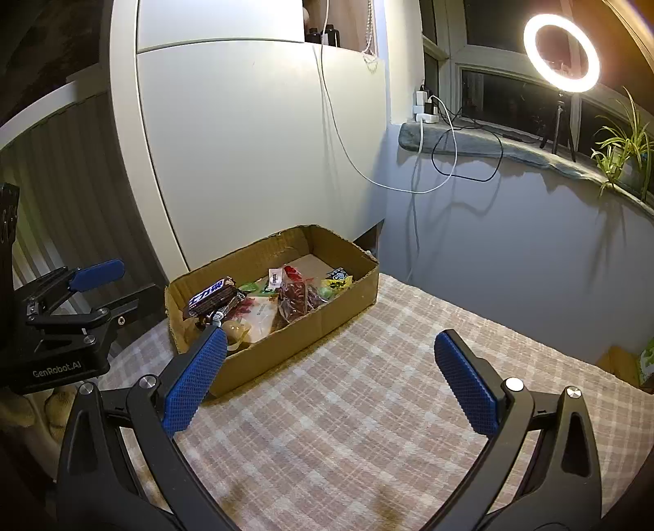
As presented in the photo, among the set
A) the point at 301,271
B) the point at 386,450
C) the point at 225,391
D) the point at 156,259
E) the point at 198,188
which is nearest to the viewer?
the point at 386,450

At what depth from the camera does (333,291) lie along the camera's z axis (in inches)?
13.42

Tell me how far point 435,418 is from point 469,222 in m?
0.587

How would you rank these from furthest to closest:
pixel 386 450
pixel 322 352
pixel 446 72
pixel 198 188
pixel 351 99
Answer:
pixel 446 72 > pixel 351 99 > pixel 198 188 > pixel 322 352 > pixel 386 450

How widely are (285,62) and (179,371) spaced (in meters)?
0.473

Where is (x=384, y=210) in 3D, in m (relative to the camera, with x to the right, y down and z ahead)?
(0.185, -0.159, 0.810)

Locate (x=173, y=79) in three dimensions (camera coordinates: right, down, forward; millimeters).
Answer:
(-209, -241, 225)

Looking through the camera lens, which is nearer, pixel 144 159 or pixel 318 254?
pixel 144 159

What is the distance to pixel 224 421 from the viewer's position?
0.206 meters

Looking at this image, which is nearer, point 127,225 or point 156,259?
point 156,259

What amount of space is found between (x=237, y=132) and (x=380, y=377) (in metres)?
0.394

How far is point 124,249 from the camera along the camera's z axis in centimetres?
35.6

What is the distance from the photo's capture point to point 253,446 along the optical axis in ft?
0.607

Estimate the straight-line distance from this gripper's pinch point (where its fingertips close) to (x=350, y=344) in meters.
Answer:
0.176

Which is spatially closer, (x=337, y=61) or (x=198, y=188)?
(x=198, y=188)

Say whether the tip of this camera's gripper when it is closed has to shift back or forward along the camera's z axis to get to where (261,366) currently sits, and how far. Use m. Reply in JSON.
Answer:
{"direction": "forward", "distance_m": 0.117}

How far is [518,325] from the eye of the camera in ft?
2.056

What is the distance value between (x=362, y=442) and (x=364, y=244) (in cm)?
72.0

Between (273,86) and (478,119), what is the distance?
121.7 cm

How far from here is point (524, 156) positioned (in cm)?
43.6

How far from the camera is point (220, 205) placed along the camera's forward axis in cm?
37.0

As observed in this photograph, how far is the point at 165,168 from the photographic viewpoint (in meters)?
0.276

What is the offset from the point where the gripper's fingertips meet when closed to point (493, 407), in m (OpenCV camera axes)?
(0.051, 0.011, -0.073)

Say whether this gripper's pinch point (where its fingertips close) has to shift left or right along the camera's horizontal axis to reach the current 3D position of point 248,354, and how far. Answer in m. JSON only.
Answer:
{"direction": "left", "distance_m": 0.079}

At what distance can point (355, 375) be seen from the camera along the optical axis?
10.01 inches

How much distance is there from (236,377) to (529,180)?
71.5cm

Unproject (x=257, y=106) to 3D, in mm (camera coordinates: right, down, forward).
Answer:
(-117, -249, 347)
